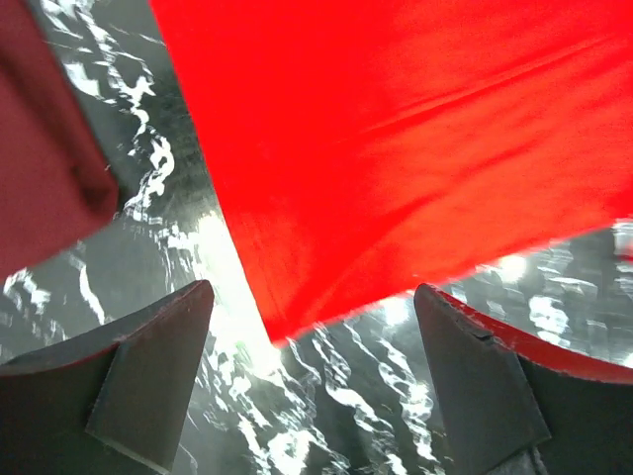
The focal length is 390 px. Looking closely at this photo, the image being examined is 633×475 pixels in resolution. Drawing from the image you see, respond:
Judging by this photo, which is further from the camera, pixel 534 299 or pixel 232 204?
pixel 534 299

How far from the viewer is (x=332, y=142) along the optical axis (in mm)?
312

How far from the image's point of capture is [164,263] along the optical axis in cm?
31.9

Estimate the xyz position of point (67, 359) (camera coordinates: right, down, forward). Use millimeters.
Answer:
(-47, 22, 72)

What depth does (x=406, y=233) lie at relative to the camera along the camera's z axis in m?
0.340

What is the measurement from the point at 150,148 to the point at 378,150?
0.591 ft

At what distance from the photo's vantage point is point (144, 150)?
29.5 centimetres

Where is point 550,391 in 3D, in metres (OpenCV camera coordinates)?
(0.039, 0.025, 0.063)

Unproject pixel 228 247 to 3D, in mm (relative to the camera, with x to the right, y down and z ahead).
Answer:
(-75, 6, 323)

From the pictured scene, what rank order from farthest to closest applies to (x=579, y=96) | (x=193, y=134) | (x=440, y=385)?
(x=579, y=96) → (x=193, y=134) → (x=440, y=385)

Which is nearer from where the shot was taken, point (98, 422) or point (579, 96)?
point (98, 422)

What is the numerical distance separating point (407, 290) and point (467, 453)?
0.260 meters

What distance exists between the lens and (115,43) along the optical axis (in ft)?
0.901

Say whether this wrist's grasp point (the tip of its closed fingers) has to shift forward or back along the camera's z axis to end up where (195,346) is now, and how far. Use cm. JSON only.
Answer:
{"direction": "back", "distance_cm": 2.0}

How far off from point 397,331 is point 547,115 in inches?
9.21

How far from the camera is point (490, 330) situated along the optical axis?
0.315 feet

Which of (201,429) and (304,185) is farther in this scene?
(201,429)

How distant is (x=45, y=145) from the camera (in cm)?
25.1

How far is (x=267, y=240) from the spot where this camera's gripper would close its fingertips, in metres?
0.182

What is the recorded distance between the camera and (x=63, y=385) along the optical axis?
63 millimetres

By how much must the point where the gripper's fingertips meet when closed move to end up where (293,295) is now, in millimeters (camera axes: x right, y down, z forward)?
(-20, 28, 191)

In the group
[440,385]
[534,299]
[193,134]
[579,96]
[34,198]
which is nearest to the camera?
[440,385]

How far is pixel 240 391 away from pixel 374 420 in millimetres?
139

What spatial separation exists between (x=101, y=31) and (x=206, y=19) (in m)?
0.074

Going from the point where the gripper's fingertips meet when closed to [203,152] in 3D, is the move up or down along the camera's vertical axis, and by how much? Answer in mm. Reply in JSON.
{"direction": "up", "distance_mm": 88}

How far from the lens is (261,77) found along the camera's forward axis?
0.293 m

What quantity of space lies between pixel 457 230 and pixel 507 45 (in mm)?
157
